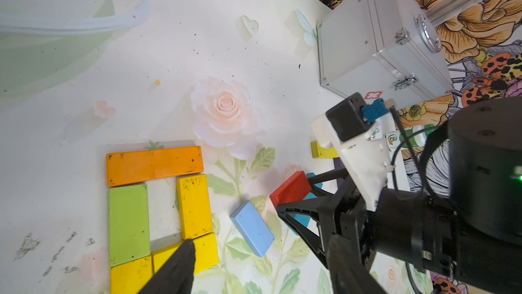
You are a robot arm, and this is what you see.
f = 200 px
Should you shift left or right to be lined up with the orange block near (x=153, y=165)?
Answer: left
Should you shift left or right to be lined up with the green block near (x=128, y=224)?
Answer: left
Should you shift left or right to be lined up with the light blue block near (x=251, y=227)?
Answer: left
Should you shift left or right to be lined up with the yellow block near (x=194, y=206)?
Answer: left
Forward distance along the approach axis, fingertips to the yellow block near (x=194, y=206)?
Answer: 9.5 centimetres
With 4 centimetres more along my pointing direction, would I still be short of the orange block near (x=153, y=165)? Yes or no?
Answer: yes
